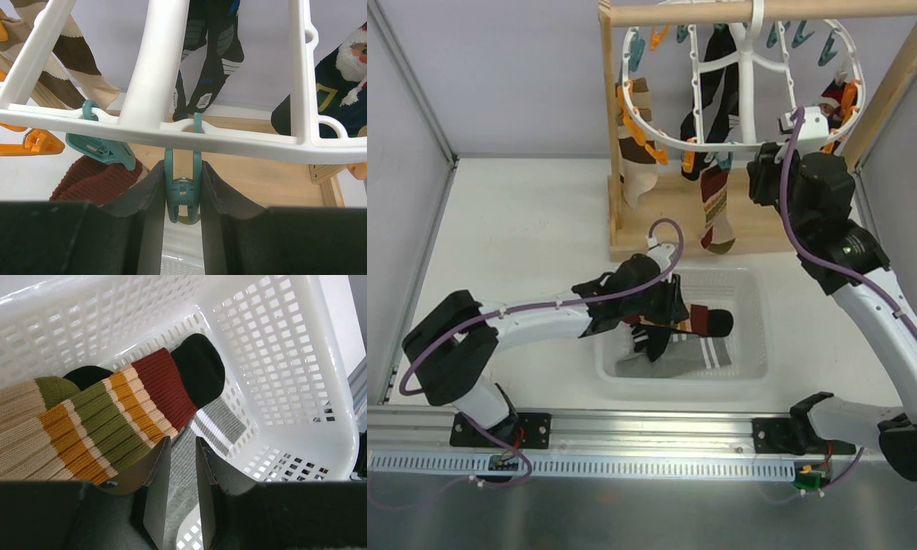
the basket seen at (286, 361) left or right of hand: right
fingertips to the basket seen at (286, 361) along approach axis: 111 mm
